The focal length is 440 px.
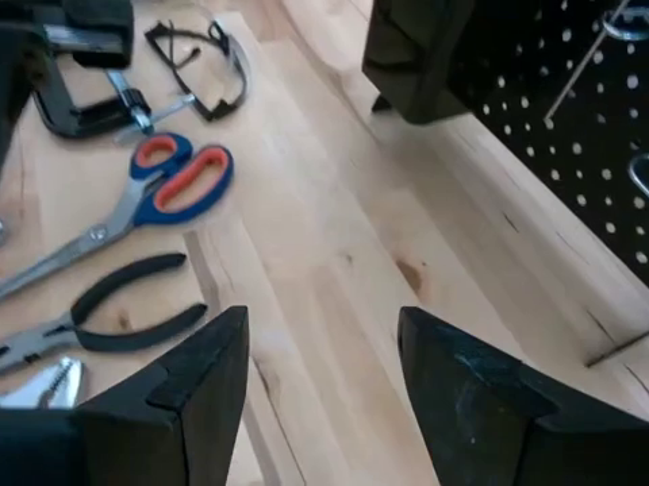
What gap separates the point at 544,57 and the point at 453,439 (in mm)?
287

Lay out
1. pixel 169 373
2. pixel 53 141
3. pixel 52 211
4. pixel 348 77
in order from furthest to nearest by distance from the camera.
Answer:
pixel 348 77
pixel 53 141
pixel 52 211
pixel 169 373

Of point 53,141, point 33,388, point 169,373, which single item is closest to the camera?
point 169,373

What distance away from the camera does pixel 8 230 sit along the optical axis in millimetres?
281

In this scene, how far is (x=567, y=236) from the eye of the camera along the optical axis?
342 millimetres

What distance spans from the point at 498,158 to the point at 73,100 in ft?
1.20

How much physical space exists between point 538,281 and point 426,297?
0.274 feet

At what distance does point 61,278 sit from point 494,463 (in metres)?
0.28

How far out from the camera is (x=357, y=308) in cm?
28.4

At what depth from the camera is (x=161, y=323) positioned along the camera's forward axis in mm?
251

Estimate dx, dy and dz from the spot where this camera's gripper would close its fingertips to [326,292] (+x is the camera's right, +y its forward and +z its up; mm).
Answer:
(1, 179, -13)

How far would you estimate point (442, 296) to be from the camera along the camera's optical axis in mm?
298

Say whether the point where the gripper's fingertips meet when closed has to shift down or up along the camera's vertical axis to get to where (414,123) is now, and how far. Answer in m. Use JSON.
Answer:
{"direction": "up", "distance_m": 0.104}

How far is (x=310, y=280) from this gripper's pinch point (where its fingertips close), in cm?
18.3

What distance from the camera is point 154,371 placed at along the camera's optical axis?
0.216ft

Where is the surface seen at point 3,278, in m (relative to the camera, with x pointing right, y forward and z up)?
(-0.207, 0.261, -0.023)

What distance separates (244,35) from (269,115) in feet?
0.41

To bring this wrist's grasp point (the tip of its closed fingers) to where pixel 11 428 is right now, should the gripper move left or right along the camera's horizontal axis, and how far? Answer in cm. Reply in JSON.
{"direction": "left", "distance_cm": 2.5}

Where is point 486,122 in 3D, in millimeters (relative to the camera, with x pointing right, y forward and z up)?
(125, 354, 95)

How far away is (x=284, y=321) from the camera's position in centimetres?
27.3

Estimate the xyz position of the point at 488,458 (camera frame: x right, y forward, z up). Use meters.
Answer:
(0.025, 0.070, -0.033)

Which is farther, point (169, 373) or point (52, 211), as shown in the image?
point (52, 211)

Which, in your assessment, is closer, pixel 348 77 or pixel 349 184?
pixel 349 184

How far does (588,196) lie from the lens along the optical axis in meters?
0.30

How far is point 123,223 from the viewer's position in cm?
28.8

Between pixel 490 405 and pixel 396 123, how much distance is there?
1.152 ft

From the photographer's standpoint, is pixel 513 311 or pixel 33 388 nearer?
pixel 33 388
